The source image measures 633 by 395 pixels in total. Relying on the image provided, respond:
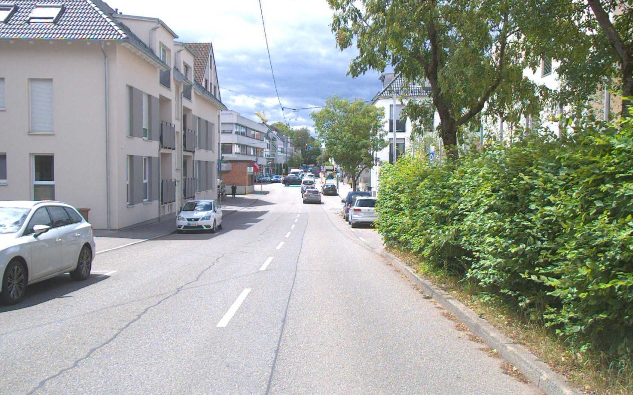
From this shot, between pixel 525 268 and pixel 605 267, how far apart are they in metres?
2.13

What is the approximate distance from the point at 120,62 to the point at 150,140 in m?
5.30

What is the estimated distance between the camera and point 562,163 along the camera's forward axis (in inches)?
201

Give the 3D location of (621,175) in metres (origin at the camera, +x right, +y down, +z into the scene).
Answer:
(2.11, -0.15, 4.11)

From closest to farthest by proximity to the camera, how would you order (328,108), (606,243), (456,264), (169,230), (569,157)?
(606,243)
(569,157)
(456,264)
(169,230)
(328,108)

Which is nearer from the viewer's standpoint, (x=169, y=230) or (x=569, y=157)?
(x=569, y=157)

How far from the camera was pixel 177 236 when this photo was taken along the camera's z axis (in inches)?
959

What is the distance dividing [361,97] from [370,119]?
5.74 ft

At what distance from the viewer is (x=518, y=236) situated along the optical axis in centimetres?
628

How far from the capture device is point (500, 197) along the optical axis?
683 centimetres

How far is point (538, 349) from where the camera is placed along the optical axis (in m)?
5.61

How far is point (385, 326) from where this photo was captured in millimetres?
7226

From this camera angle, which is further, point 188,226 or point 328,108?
point 328,108

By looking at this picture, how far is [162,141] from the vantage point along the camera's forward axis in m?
31.8

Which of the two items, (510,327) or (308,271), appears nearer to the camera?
(510,327)

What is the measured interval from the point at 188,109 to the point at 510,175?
35.0 meters

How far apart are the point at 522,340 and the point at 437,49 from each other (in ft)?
23.2

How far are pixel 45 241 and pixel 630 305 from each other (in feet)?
28.3

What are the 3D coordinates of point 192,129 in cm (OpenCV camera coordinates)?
(-825, -429, 4013)

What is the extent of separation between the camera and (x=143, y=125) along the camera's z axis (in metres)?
28.7

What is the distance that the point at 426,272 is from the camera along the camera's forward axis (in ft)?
36.7

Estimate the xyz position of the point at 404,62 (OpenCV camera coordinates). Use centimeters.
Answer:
(171, -249, 1161)

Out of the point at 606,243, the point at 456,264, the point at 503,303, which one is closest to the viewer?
the point at 606,243
